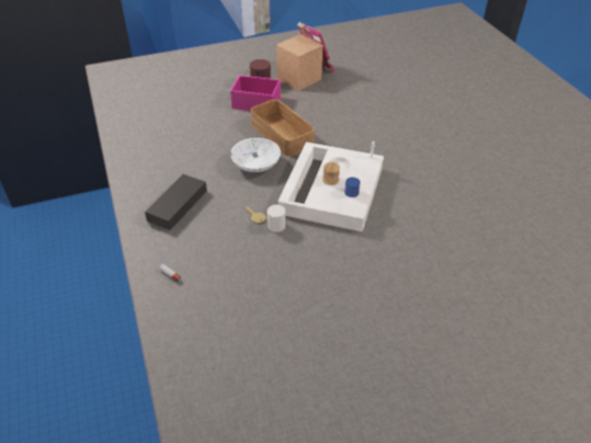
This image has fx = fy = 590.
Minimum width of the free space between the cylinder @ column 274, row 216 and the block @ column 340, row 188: 16 mm
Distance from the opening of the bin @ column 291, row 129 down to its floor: 40 mm
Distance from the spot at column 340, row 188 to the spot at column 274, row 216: 150 mm
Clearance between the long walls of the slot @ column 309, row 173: 32 mm
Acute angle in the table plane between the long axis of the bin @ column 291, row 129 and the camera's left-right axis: 54°
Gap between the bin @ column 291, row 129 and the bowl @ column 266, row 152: 18 mm
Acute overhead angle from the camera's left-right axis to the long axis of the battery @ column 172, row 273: 40°
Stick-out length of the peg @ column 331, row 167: 33 mm
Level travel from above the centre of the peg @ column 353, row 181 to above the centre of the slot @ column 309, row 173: 97 mm
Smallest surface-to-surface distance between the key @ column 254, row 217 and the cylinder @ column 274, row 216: 10 mm
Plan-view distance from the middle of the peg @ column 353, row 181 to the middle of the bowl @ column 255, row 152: 225 mm
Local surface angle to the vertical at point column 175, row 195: 90°
